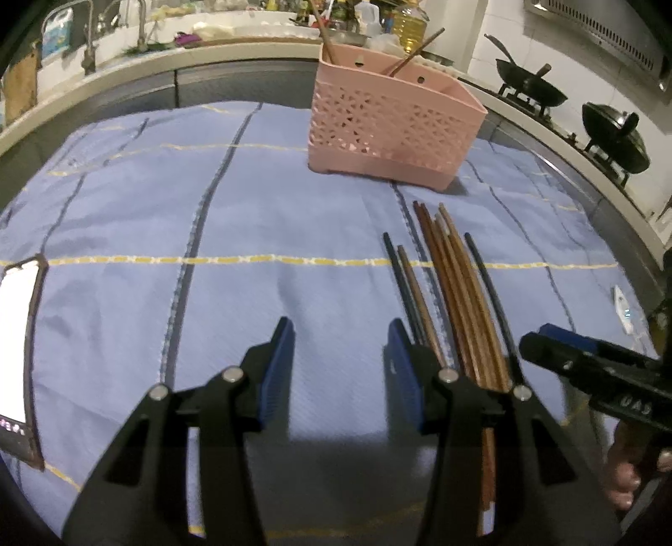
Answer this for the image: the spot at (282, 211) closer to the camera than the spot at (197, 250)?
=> No
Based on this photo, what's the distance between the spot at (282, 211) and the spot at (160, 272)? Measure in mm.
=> ~98 mm
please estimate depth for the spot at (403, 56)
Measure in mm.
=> ~745 mm
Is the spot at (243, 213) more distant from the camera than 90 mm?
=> Yes
